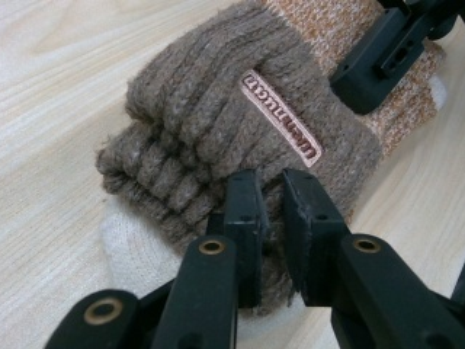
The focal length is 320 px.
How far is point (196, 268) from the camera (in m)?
0.064
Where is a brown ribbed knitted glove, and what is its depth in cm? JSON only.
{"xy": [234, 106], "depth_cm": 10.3}
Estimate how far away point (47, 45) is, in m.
0.173
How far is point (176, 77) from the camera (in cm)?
11.0
